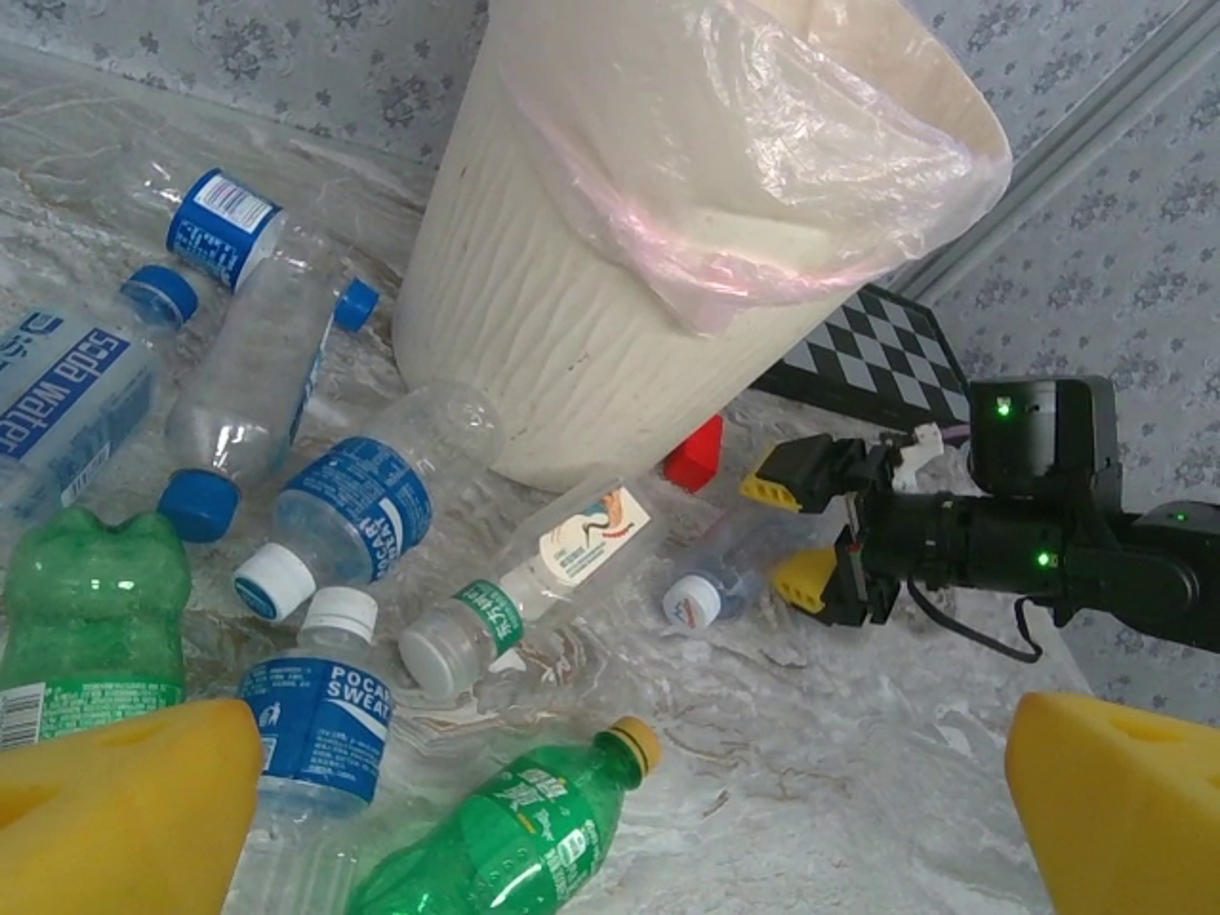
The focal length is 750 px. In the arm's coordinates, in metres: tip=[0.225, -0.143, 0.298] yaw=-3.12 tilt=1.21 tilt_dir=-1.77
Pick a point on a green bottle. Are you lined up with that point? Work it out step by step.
Green bottle: pixel (506, 839)
Where the gripper would land if lowered vertically: below the image
Gap right in the image ≈ 0.075 m
Gap up in the image ≈ 0.043 m
Image right, in the arm's axes = (cos(yaw), sin(yaw)) = (cos(-3.12), sin(-3.12)) = (-1.000, -0.022)
Image up, in the arm's axes = (-sin(yaw), cos(yaw)) = (0.022, -1.000)
Move = gap right * image right + gap up * image up = 0.075 * (-1.000, -0.022) + 0.043 * (0.022, -1.000) = (-0.074, -0.045) m
Goal = tip + move = (0.225, -0.143) + (-0.074, -0.045) = (0.151, -0.188) m
Distance to move = sqrt((-0.074)^2 + (-0.045)^2) = 0.087 m
Lined up (within 0.02 m)? 0.087 >= 0.02, so no
